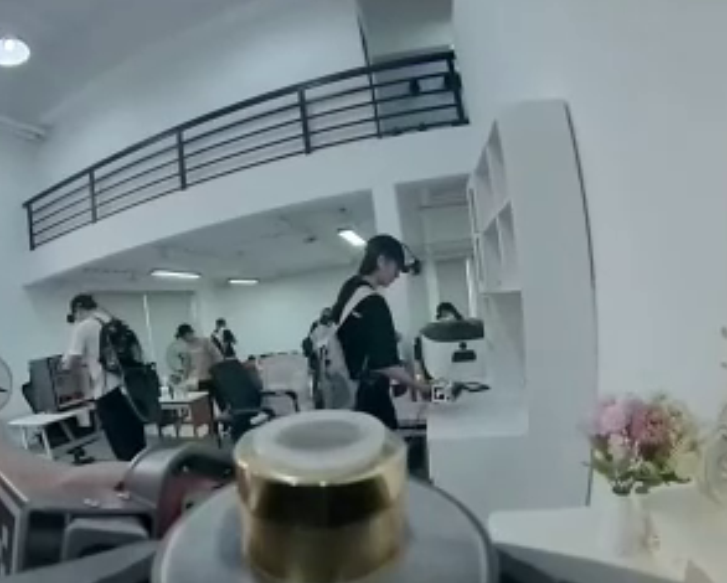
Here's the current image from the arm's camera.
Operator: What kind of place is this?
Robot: A bright indoor workspace
Operator: From the camera's point of view, is the point at (194, 150) more than 5.1 m away? Return a boolean.
Robot: false
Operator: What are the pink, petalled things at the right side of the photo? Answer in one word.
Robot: Flowers
Operator: The point at (50, 150): how much farther than the gold cap at (323, 497) (m)? A rough figure will do. Leave out the unit.
Robot: 4.4
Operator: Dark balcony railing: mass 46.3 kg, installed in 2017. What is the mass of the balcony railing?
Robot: The balcony railing has a mass of 46.3 kg.
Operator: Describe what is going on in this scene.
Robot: Several people wearing dark headgear, some with backpacks, are standing and working at tables and counters in a bright white room. A balcony with a dark railing runs above them, and there are office chairs further back. In the foreground is a round object with a shiny gold band, with a bunch of flowers off to the right.
